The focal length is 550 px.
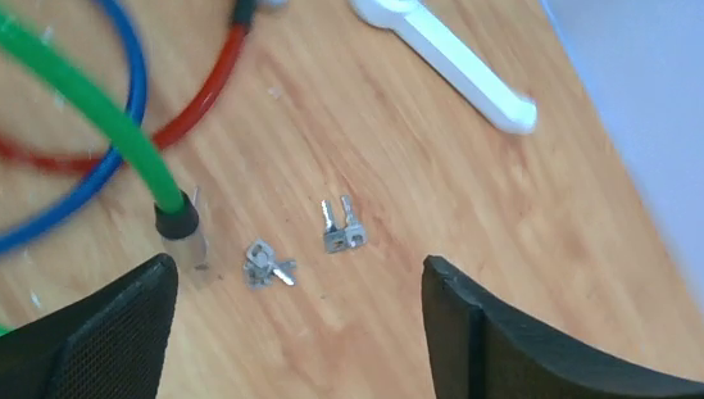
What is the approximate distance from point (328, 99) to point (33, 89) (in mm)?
212

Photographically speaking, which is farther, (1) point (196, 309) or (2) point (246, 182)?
(2) point (246, 182)

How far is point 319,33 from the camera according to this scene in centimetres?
45.0

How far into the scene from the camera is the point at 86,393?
0.290 feet

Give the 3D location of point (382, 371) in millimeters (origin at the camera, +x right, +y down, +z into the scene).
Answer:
(23, 131, 424)

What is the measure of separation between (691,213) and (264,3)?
51.2 cm

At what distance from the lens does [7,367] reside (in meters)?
0.071

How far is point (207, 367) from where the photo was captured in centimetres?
35.6

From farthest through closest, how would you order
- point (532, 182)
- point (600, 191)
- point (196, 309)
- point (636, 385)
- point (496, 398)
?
point (600, 191), point (532, 182), point (196, 309), point (496, 398), point (636, 385)

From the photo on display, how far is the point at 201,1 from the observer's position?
401 millimetres

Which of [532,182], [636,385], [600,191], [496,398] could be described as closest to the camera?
[636,385]

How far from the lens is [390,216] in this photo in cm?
45.4

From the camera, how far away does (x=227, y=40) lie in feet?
1.301

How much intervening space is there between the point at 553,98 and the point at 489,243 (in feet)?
0.625

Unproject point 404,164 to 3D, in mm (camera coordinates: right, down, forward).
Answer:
(44, -29, 471)

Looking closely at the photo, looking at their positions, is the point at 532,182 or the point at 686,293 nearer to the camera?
the point at 532,182

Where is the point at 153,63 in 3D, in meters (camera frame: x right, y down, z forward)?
(-0.138, -0.094, 0.374)

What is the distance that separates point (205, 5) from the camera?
1.318 ft

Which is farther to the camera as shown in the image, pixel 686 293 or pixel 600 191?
pixel 686 293

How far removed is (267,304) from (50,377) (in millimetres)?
314

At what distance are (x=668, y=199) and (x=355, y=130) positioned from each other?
399 mm

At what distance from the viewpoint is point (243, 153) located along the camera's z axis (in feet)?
1.302
